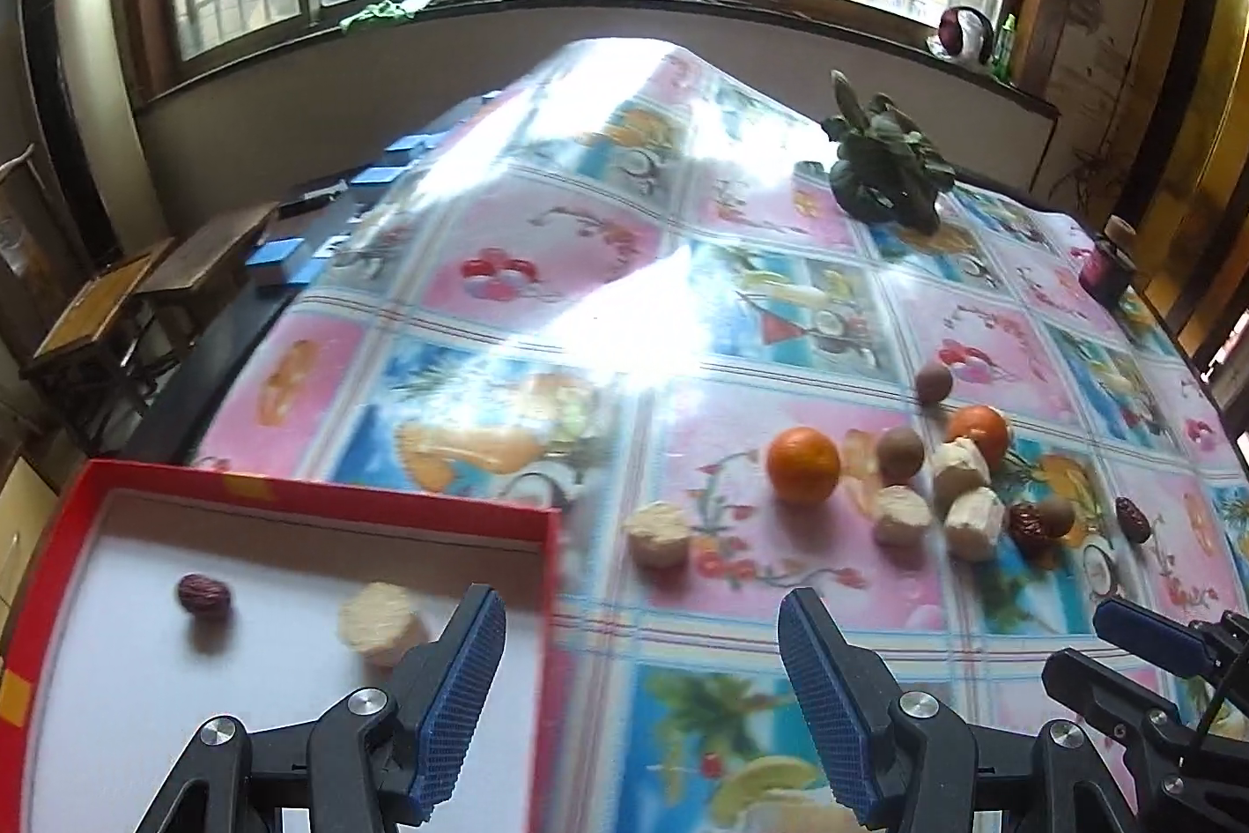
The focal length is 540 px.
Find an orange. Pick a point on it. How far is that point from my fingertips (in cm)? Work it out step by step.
Where the fingertips would meet: at (638, 610), depth ~ 13.1 cm
Orange: at (805, 467), depth ~ 21.2 cm
Ahead = object depth - fingertip depth = 21.2 - 13.1 = 8.1 cm
Right of the fingertips ~ 6.7 cm
Down from the fingertips ~ -3.5 cm
Total distance = sqrt(ahead**2 + right**2 + down**2) = sqrt(8.1**2 + 6.7**2 + (-3.5)**2) = 11.1 cm
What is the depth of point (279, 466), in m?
0.220
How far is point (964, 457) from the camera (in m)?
0.217
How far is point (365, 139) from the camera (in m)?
1.113
